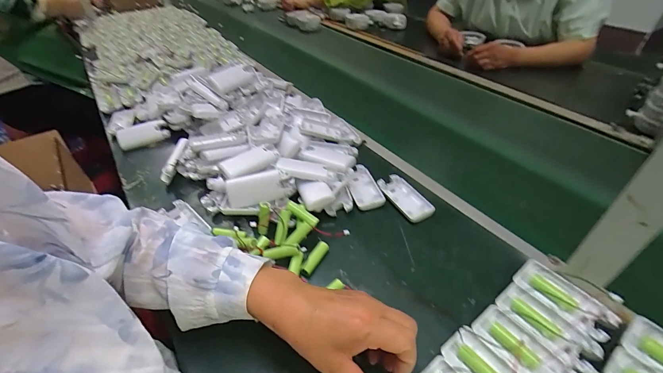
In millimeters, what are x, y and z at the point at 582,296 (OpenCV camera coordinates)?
(282, 123, 349)

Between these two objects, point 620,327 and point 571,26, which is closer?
point 620,327

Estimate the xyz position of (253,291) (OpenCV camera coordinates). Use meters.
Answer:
(-0.074, 0.100, 0.294)

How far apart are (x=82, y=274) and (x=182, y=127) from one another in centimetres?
46.9

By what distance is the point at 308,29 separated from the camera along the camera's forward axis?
3.635 feet

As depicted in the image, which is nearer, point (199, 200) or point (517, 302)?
point (517, 302)

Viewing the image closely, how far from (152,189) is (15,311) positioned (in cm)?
37.9

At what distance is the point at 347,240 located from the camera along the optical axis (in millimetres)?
441

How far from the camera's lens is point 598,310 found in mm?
339

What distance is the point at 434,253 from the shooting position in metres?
0.425

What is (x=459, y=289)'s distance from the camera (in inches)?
15.02

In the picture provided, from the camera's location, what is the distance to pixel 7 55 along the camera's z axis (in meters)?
0.940

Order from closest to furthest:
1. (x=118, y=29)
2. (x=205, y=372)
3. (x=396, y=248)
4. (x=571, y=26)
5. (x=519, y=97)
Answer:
(x=205, y=372)
(x=396, y=248)
(x=519, y=97)
(x=571, y=26)
(x=118, y=29)

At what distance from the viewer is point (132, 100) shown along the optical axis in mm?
737

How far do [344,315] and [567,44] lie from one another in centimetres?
107.7

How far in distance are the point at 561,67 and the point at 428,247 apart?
2.857ft

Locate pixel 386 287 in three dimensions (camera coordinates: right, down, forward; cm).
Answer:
(6.9, 12.6, 38.8)

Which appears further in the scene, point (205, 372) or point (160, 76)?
point (160, 76)

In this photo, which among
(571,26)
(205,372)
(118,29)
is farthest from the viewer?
(118,29)

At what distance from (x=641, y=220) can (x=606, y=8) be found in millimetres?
954

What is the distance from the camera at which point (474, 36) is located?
104.9 centimetres

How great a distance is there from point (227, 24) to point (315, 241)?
3.953 ft

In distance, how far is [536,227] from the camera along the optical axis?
1.598ft
